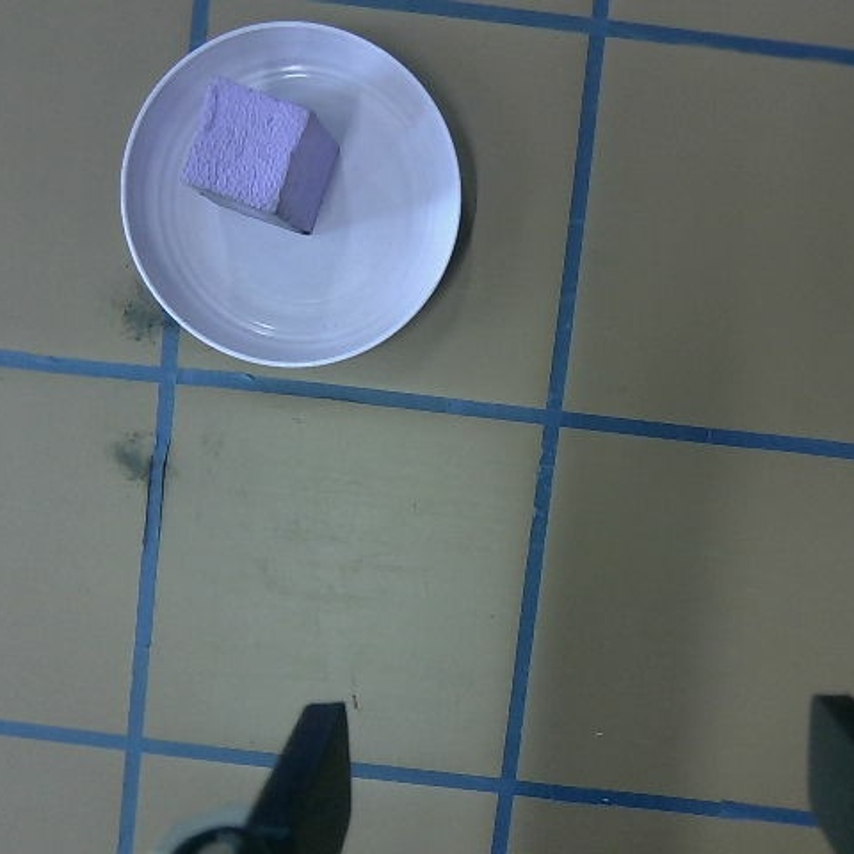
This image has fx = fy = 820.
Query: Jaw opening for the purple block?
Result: 8 centimetres
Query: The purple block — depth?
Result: 43 centimetres
